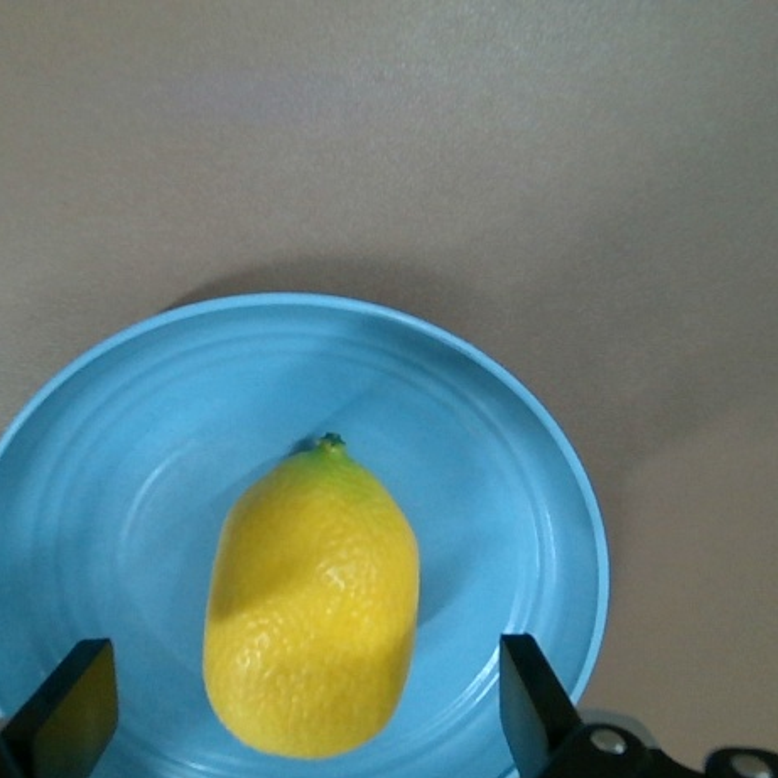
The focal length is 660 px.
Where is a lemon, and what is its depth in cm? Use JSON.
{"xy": [311, 611], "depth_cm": 14.3}
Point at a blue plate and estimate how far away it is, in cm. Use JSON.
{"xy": [108, 485], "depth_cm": 19.6}
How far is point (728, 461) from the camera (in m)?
0.20
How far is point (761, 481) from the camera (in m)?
0.20
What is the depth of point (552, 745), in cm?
11.3
